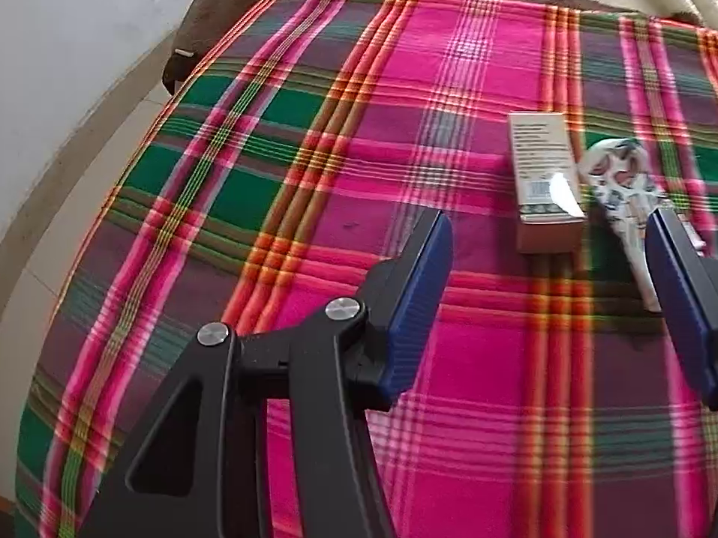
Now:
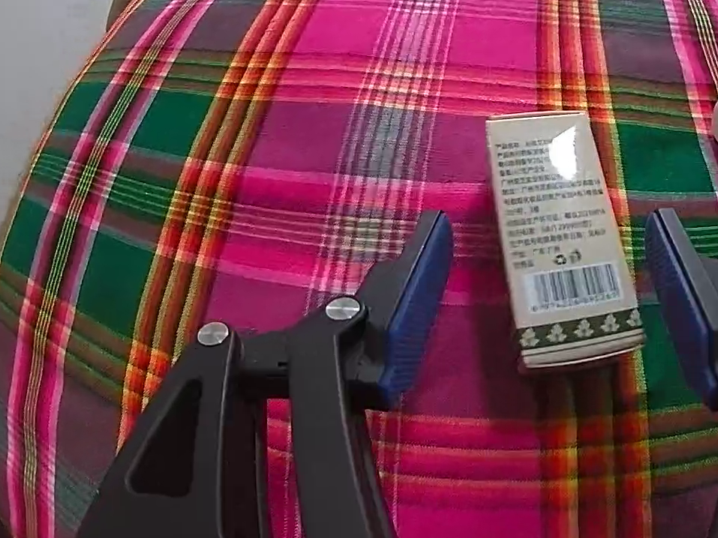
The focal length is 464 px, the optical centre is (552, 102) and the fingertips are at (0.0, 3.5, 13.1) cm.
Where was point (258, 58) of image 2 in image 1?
[356, 77]
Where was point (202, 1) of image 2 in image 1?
[305, 36]
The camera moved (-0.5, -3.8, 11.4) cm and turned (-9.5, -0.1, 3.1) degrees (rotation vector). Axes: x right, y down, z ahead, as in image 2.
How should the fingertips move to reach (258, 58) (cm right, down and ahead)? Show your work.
In image 1: (356, 77)
Lens distortion: too large to triangulate
Depth by eye ≈ 17.5 cm
Right of the camera ≈ -13.1 cm
Down from the camera ≈ -2.0 cm
Offset = (right, down, depth) - fingertips = (-13.1, -2.0, 17.5) - (0.0, 3.5, 13.1) = (-13.1, -5.5, 4.4) cm
If I closed now, would that point be between the fingertips? no
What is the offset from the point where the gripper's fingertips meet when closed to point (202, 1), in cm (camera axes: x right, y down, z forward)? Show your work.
In image 1: (305, 36)
Lens distortion: too large to triangulate
Depth by eye ≈ 19.5 cm
Right of the camera ≈ -19.1 cm
Down from the camera ≈ -5.5 cm
Offset = (right, down, depth) - fingertips = (-19.1, -5.5, 19.5) - (0.0, 3.5, 13.1) = (-19.1, -9.0, 6.4) cm
If I closed now, would that point be between the fingertips? no
